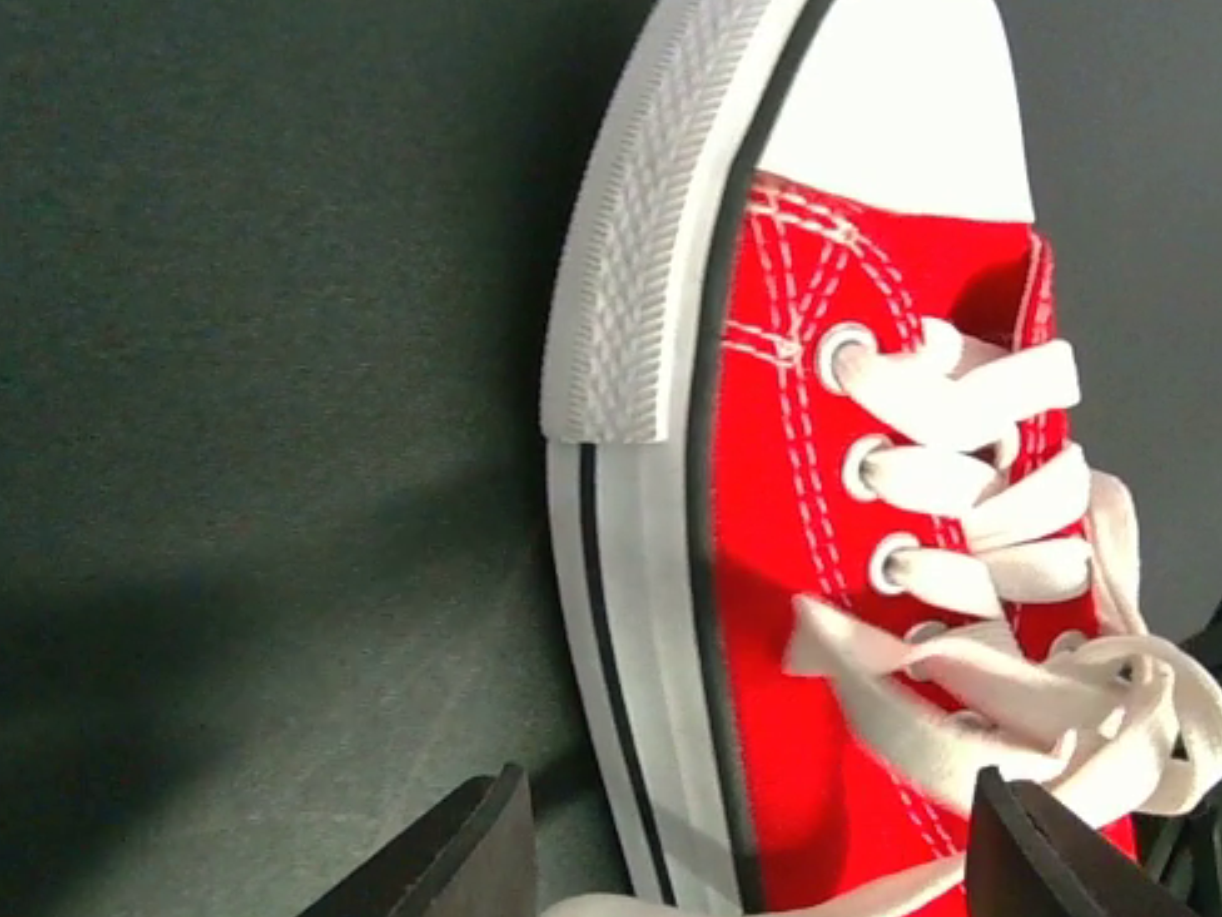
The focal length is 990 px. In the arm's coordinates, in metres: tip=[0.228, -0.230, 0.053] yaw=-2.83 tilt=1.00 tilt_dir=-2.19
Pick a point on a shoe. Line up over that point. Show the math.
Shoe: at (845, 552)
Going straight down, the gripper lands at: (454, 765)
Error right in the picture: about 0.041 m
Error up in the picture: about 0.028 m
Picture right, in the arm's axes = (cos(yaw), sin(yaw)) = (cos(-2.83), sin(-2.83)) = (-0.952, -0.307)
Picture up, in the arm's axes = (-sin(yaw), cos(yaw)) = (0.307, -0.952)
Move = error right * picture right + error up * picture up = 0.041 * (-0.952, -0.307) + 0.028 * (0.307, -0.952) = (-0.030, -0.039) m
Target = tip + move = (0.228, -0.230) + (-0.030, -0.039) = (0.198, -0.269) m
Distance to move = sqrt((-0.030)^2 + (-0.039)^2) = 0.049 m
Already lined up (within 0.02 m)? 0.049 >= 0.02, so no
